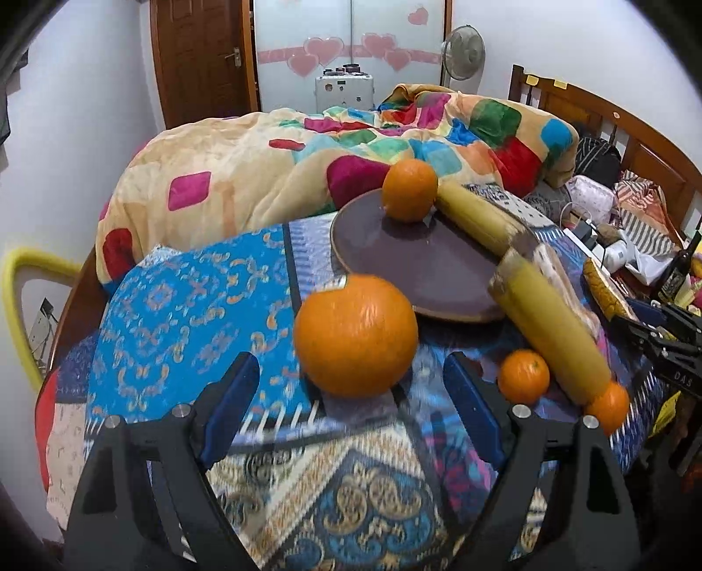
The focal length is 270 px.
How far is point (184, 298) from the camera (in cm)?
20.3
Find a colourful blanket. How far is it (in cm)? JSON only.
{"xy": [208, 181], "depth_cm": 42.3}
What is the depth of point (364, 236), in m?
0.238
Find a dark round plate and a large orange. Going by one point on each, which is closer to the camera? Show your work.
Dark round plate: at (442, 270), depth ≈ 21.0 cm
Large orange: at (354, 334), depth ≈ 11.9 cm
Compare the depths: 11.9 < 21.0
Answer: large orange
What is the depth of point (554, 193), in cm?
58.5
